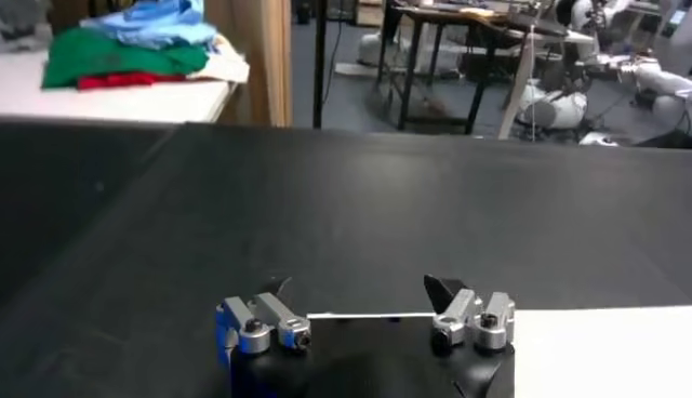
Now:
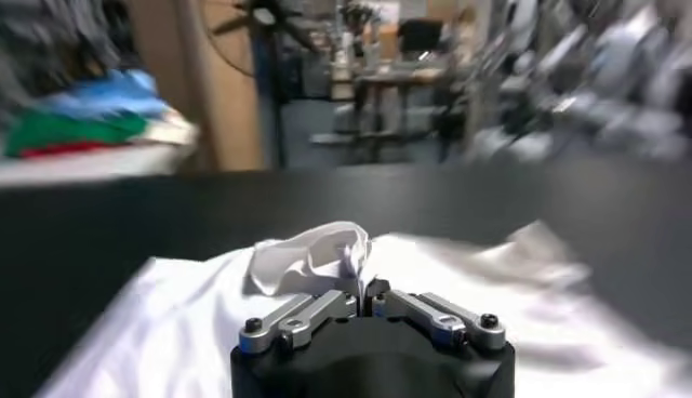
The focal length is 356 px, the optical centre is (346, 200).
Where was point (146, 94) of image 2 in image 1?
[197, 18]
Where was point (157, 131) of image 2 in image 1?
[211, 64]
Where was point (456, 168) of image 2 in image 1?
[548, 151]
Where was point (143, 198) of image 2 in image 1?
[222, 155]
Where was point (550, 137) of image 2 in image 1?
[590, 96]
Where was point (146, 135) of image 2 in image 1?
[201, 69]
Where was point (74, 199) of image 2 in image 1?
[147, 148]
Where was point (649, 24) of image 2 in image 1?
out of view
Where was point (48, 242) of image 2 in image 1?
[140, 205]
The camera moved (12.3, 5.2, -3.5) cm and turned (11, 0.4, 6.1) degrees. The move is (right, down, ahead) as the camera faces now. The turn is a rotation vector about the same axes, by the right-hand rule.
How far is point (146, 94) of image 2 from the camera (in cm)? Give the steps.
In image 1: (197, 18)
Lens distortion: small
Without the rotation = (197, 18) rotated by (-11, -0.4, -6.1) degrees = (191, 112)
Parallax in x = 191 - 146 = 45 px
Pixels from centre = 191 - 346 = -155 px
Depth = (focal length · move right - pixels from centre · move ahead) / parallax = (356 · 12.3 - (-155) · (-3.5)) / 45 = (4378.8 - 542.5) / 45 = 3836.3 / 45 = 85.3 cm
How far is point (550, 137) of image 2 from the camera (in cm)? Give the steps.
In image 1: (590, 96)
Lens distortion: small
Without the rotation = (590, 96) rotated by (-11, -0.4, -6.1) degrees = (568, 144)
Parallax in x = 568 - 550 = 18 px
Pixels from centre = 568 - 346 = 222 px
Depth = (focal length · move right - pixels from centre · move ahead) / parallax = (356 · 12.3 - 222 · (-3.5)) / 18 = (4378.8 - (-777)) / 18 = 5155.8 / 18 = 286.4 cm
